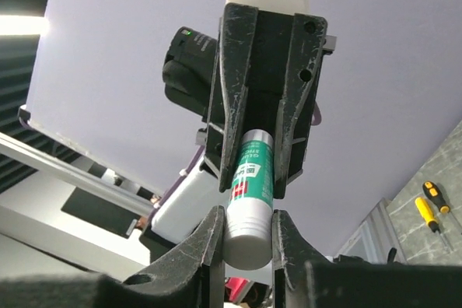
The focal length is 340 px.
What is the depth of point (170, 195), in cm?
47.4
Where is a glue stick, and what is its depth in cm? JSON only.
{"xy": [246, 243], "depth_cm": 12.2}
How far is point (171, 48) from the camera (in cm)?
29.2
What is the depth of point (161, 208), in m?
0.48
